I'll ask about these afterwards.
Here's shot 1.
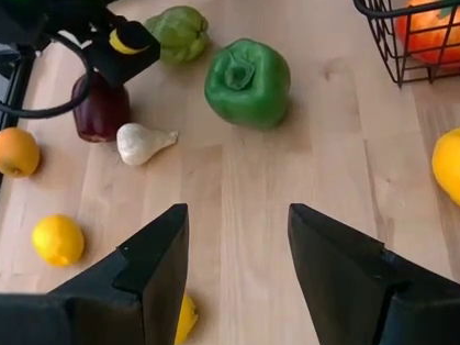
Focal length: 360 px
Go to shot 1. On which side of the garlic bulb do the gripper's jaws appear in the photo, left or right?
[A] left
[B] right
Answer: B
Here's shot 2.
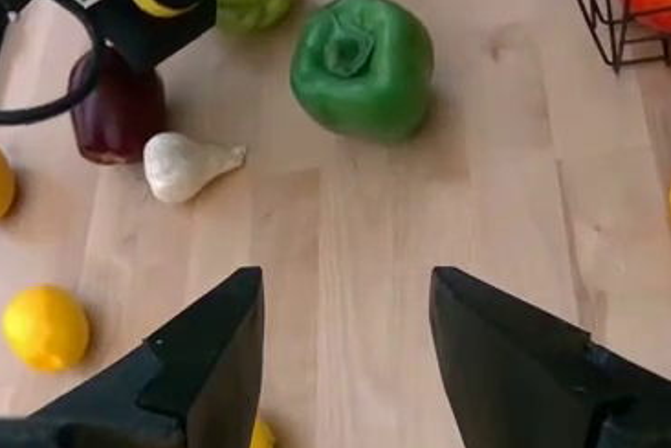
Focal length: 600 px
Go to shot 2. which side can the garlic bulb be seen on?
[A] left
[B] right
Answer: A
